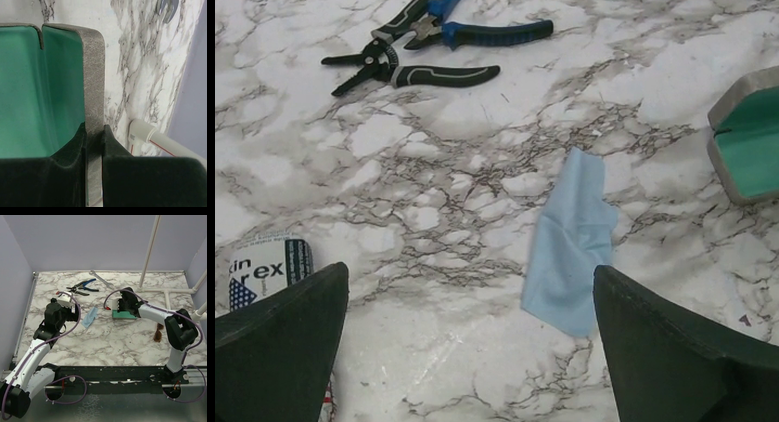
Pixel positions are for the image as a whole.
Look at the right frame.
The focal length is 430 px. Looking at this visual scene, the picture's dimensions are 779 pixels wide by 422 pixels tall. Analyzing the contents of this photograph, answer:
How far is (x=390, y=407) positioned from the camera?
311mm

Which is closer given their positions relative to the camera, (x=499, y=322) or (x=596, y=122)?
(x=499, y=322)

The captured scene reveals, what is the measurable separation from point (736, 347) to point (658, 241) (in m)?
0.290

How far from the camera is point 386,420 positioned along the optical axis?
1.009 feet

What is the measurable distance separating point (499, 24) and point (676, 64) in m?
0.181

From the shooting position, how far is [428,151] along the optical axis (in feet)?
1.278

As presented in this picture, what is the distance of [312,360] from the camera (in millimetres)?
115

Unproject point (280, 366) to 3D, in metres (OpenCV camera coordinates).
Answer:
(-0.051, 0.037, 0.098)

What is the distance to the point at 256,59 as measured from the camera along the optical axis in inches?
17.16

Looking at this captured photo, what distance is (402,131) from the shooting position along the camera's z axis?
0.398 metres

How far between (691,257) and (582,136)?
141mm

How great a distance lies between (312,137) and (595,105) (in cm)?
26.9

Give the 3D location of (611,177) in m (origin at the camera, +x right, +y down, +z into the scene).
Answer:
(0.100, -0.030, 0.375)

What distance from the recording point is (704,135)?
0.388 m

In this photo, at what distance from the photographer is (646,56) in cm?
42.2

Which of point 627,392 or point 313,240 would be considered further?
point 313,240

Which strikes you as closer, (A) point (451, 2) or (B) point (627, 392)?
(B) point (627, 392)
